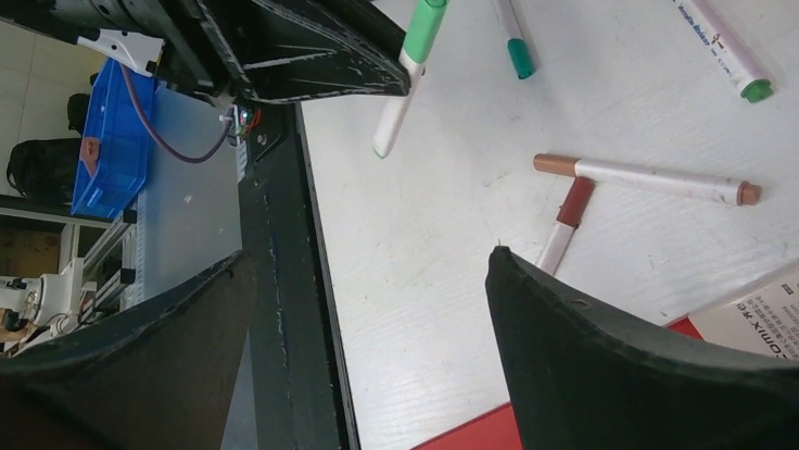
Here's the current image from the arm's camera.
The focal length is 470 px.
The separation between the fingertips and the marker at pixel column 733, row 58 measures 24 centimeters.
